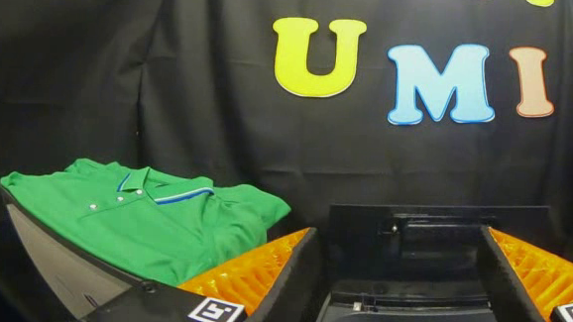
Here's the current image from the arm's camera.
**Estimate how far from the lens the point at (511,140) is.**
34.6 in

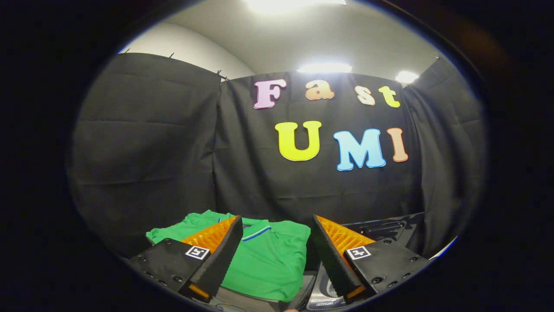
**Estimate how far from the lens the point at (173,197) is.**
24.7 in

